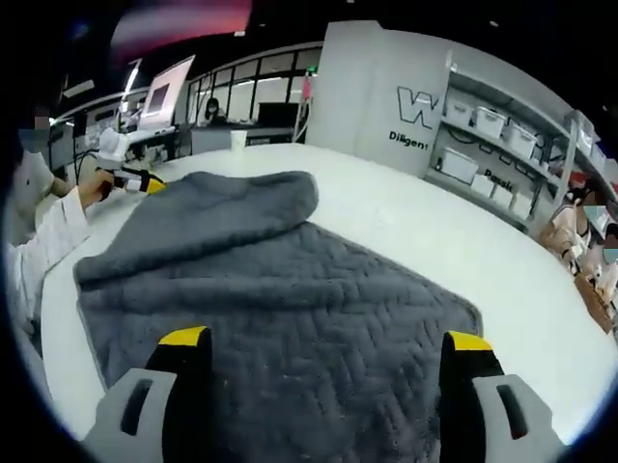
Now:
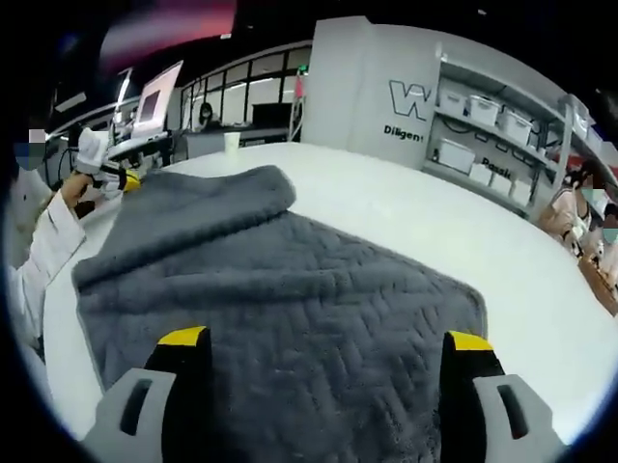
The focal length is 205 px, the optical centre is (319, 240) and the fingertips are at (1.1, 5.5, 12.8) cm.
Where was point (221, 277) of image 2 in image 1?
[231, 282]
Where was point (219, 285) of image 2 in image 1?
[229, 290]
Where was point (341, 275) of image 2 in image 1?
[349, 286]
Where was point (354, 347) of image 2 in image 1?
[359, 356]
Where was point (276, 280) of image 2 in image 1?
[287, 288]
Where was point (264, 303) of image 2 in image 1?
[274, 310]
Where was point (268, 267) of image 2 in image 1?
[277, 275]
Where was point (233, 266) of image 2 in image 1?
[241, 272]
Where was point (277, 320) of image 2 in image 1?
[287, 328]
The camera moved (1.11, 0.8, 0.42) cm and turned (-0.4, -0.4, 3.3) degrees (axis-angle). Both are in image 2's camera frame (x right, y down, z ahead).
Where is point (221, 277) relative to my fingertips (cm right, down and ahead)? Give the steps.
Match in image 1: (231, 282)
Lens distortion: too large to triangulate
Depth by eye ≈ 16.4 cm
Right of the camera ≈ -8.7 cm
Down from the camera ≈ 3.2 cm
Offset = (right, down, depth) - fingertips = (-8.7, 3.2, 16.4) - (1.1, 5.5, 12.8) = (-9.8, -2.3, 3.6) cm
Between the fingers? no
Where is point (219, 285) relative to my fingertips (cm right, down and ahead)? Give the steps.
Match in image 1: (229, 290)
Lens distortion: too large to triangulate
Depth by eye ≈ 15.8 cm
Right of the camera ≈ -8.6 cm
Down from the camera ≈ 3.8 cm
Offset = (right, down, depth) - fingertips = (-8.6, 3.8, 15.8) - (1.1, 5.5, 12.8) = (-9.7, -1.7, 3.0) cm
Between the fingers? no
